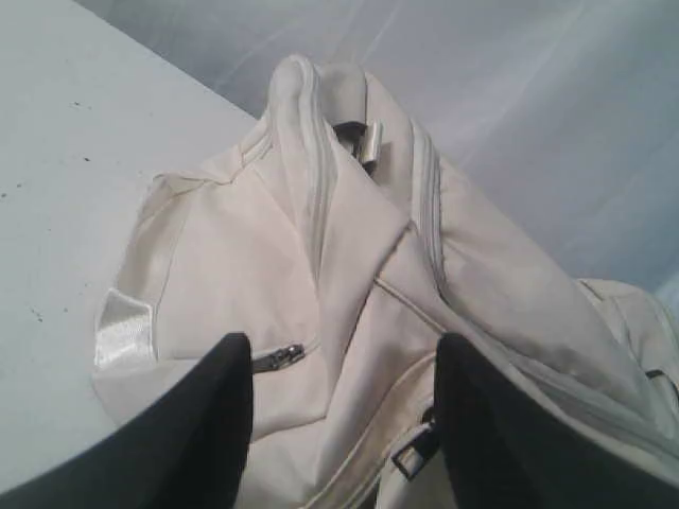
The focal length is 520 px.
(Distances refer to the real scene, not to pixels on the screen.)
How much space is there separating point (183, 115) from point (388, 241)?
1.408 ft

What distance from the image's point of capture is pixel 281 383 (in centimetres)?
26.7

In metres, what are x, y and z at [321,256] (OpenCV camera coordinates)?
(-0.007, 0.011, 0.239)

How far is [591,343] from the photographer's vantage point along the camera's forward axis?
251mm

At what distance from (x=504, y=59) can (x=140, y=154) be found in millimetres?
499

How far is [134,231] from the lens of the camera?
351 mm

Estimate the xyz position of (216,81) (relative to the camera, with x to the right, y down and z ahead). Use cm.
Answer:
(-17.2, -21.3, 74.6)

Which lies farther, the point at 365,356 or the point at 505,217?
the point at 505,217

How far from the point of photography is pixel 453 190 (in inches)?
11.63

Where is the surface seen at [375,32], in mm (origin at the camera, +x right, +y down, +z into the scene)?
(50, -268, 706)

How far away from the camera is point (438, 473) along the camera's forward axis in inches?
9.03

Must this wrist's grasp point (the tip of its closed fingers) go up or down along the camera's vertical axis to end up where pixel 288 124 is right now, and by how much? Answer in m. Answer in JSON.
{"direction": "up", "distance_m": 0.087}

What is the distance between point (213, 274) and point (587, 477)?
11.28 inches

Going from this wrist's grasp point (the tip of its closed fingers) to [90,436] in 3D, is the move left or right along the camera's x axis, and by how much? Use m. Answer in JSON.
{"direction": "left", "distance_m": 0.122}

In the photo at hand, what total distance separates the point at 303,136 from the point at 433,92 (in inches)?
20.67

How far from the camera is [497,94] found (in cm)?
74.0

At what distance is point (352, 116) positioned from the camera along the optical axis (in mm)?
324

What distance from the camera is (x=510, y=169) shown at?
0.797 metres

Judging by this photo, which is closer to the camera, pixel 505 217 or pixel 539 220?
pixel 505 217

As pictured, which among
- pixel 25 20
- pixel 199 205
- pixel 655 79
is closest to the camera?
pixel 199 205

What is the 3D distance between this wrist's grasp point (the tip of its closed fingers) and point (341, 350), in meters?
0.114

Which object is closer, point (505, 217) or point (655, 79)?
point (505, 217)

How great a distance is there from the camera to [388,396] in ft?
0.741

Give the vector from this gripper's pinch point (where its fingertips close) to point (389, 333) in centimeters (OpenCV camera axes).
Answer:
(2.0, 1.2, 10.2)

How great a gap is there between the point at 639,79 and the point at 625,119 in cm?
5.7

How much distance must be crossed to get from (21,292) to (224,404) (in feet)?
0.831

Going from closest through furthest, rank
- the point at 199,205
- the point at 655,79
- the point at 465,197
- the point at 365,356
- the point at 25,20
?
1. the point at 365,356
2. the point at 465,197
3. the point at 199,205
4. the point at 25,20
5. the point at 655,79
